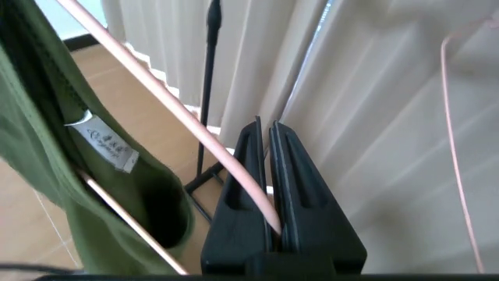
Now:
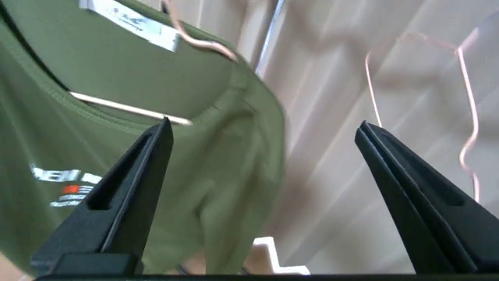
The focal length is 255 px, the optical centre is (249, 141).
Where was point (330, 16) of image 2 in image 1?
out of view
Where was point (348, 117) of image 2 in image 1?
[413, 103]
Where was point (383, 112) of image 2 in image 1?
[456, 100]
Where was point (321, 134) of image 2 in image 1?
[379, 119]
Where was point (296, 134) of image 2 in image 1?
[351, 117]
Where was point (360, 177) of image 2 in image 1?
[419, 166]
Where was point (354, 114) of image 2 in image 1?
[420, 100]
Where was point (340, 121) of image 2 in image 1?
[402, 106]
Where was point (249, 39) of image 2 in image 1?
[306, 15]
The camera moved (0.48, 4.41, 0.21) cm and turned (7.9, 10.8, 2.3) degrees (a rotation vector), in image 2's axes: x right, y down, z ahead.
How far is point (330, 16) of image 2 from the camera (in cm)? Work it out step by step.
Same point in image 1: out of view, so can't triangulate
Estimated depth ≈ 51.8 cm
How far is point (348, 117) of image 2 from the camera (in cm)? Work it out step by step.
Same point in image 1: (413, 103)
Lens distortion: small
With the camera's turn undone = (413, 103) rotated by (-7.9, -10.8, -2.3) degrees = (350, 135)
Shift in y = 135 - 117 = 18 px
Pixels from centre = 135 - 141 = -6 px
Depth = (focal length * move down - pixels from centre * move ahead) / shift = (255 * 4.41 - (-6) * 0.21) / 18 = (1124.55 - (-1.26)) / 18 = 1125.81 / 18 = 62.5 cm
